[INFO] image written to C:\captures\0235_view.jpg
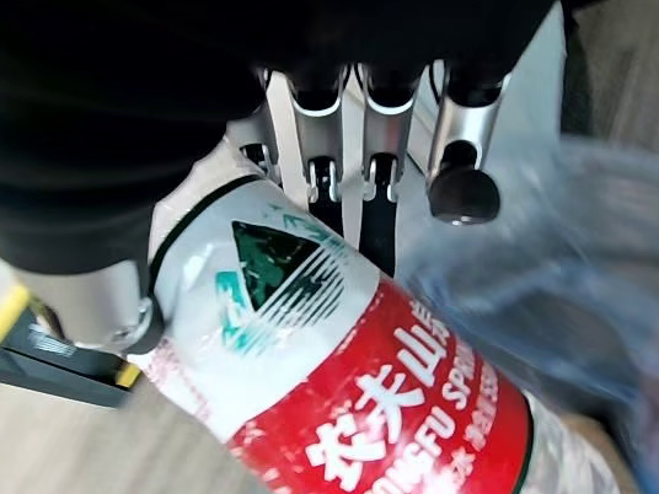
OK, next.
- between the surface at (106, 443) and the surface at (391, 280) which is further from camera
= surface at (106, 443)
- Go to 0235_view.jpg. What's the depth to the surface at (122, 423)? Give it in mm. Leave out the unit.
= 843
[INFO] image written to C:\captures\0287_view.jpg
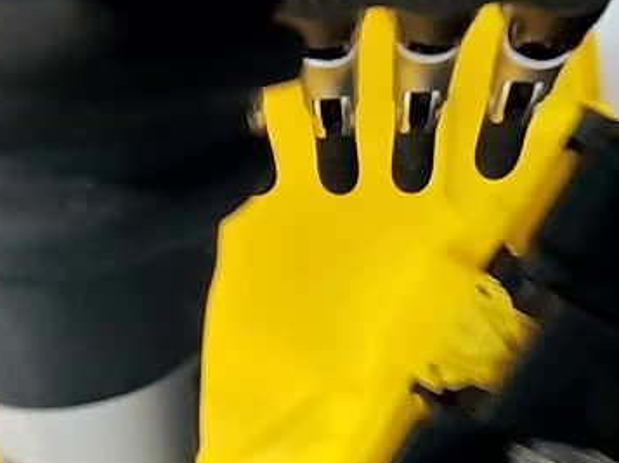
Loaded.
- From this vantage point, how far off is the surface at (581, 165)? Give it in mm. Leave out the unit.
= 339
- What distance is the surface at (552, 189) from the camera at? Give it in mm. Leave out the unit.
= 349
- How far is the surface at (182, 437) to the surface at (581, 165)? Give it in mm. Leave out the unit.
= 328
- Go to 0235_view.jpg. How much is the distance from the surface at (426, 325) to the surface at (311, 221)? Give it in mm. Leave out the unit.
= 36
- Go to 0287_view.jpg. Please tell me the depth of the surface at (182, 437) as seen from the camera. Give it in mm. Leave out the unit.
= 79
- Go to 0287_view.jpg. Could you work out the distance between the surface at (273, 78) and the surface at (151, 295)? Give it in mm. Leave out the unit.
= 29
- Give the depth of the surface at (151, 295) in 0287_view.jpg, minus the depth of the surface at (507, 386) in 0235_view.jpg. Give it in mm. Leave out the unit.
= -29
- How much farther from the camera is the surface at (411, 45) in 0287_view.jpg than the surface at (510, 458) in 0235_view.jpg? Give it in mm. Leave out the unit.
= 48
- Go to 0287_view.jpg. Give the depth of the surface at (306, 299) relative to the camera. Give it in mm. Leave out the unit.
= 328
